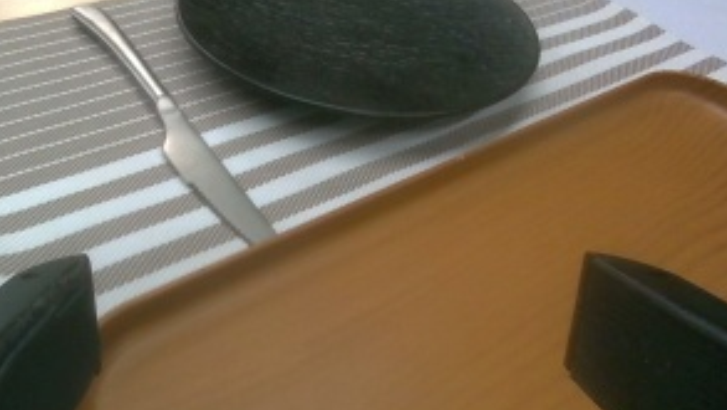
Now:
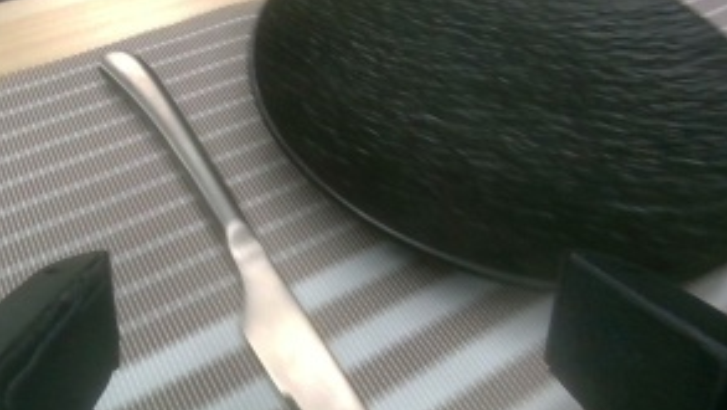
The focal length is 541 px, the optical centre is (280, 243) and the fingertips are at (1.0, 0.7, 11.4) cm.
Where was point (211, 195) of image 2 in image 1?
[148, 85]
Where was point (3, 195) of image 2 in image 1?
out of view
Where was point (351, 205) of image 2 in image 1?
[249, 79]
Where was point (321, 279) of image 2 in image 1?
[222, 130]
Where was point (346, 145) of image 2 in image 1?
[243, 52]
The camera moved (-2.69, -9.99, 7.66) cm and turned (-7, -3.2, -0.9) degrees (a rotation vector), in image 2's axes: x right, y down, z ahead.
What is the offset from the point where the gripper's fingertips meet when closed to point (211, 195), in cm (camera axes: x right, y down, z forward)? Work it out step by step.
Same point in image 1: (148, 85)
Lens distortion: small
Without the rotation = (148, 85) rotated by (7, 3.2, 0.9) degrees = (178, 11)
Parallax in y = 11 - 195 = -184 px
Pixels from centre = 11 - 243 = -232 px
Depth = (focal length * move down - pixels from centre * move ahead) / parallax = (541 * (-9.99) - (-232) * 7.66) / (-184) = (-5404.59 - (-1777.12)) / (-184) = -3627.47 / (-184) = 19.7 cm
Right of the camera = (x - centre x) * depth / focal length = (211 - 280) * 19.7 / 541 = -2.5 cm
Down from the camera = (y - centre y) * depth / focal length = (195 - 243) * 19.7 / 541 = -1.7 cm
Offset = (right, down, depth) - fingertips = (-2.5, -1.7, 19.7) - (1.0, 0.7, 11.4) = (-3.5, -2.4, 8.3) cm
Between the fingers? no
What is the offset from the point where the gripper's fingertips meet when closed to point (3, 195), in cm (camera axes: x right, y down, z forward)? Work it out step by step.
Same point in image 1: out of view, so can't triangulate
Estimated depth: about 19.7 cm
Right of the camera = (x - centre x) * depth / focal length = (3 - 280) * 19.7 / 541 = -10.1 cm
Down from the camera = (y - centre y) * depth / focal length = (195 - 243) * 19.7 / 541 = -1.7 cm
Offset = (right, down, depth) - fingertips = (-10.1, -1.7, 19.7) - (1.0, 0.7, 11.4) = (-11.1, -2.4, 8.3) cm
Between the fingers? no
